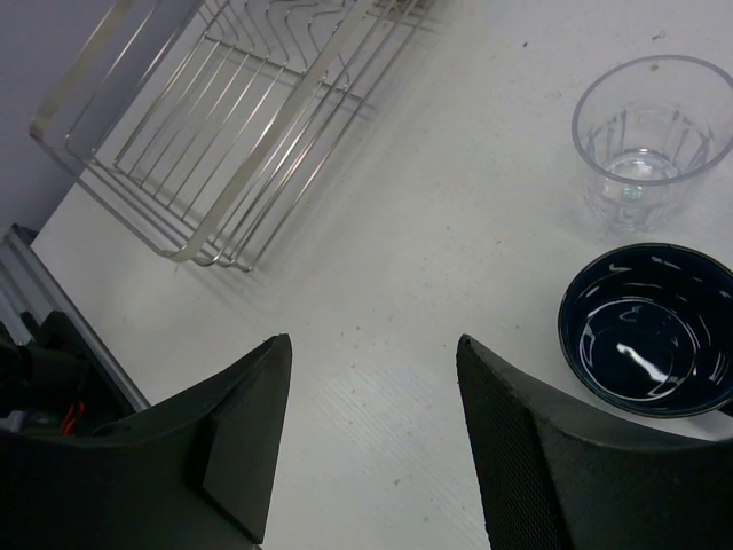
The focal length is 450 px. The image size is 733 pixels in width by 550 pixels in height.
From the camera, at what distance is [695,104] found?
10.41 inches

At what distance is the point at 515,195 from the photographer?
35.6 centimetres

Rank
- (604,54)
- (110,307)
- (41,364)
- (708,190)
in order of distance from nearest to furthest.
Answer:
(708,190) → (604,54) → (41,364) → (110,307)

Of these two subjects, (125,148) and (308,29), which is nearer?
(308,29)

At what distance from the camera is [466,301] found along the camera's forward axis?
1.138 feet

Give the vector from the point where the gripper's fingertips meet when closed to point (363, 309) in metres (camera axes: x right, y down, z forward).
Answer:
(-0.009, 0.005, 0.230)

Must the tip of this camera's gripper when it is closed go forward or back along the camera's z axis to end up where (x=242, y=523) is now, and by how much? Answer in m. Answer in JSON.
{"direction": "back", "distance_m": 0.055}

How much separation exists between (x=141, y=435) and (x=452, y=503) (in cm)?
28.9

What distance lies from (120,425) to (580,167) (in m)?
0.351

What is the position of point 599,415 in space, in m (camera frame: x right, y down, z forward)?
(0.041, 0.024, 0.082)

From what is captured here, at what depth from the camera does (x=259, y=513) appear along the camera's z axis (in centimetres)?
10.8

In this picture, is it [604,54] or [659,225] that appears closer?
[659,225]

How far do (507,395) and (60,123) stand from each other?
0.717 meters

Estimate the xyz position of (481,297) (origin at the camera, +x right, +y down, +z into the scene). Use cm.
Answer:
(8.1, 1.2, 34.3)

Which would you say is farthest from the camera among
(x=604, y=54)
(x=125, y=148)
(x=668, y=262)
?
(x=125, y=148)

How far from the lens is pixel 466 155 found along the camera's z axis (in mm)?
383

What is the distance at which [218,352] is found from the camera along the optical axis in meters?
0.427

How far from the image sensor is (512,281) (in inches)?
13.28

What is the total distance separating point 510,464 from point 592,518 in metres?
0.031

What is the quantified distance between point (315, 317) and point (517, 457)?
1.049 feet

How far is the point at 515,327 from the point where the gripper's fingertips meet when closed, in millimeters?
206

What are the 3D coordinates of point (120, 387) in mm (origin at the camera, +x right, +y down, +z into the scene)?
(-261, 108, 457)

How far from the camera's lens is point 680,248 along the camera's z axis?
0.733 ft

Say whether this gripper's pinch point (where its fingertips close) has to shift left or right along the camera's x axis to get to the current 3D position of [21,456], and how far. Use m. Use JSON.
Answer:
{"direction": "left", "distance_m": 0.031}

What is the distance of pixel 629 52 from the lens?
35.3 cm

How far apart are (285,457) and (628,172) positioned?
344 millimetres

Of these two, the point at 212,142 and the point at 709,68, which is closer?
the point at 709,68
